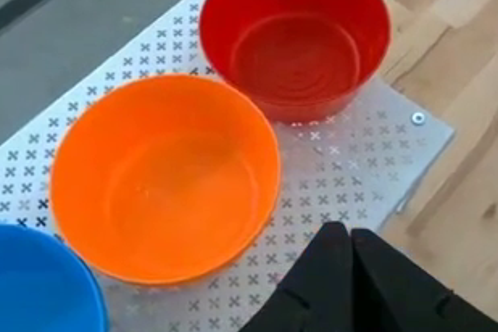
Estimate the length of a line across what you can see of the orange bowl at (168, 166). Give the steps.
Actual size ≈ 11.8 cm
Edges: (52, 179), (279, 179)
Apparent size = 279 - 52 = 227 px
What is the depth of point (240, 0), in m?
0.350
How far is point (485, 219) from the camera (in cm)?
46.6
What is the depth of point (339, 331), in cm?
6.4
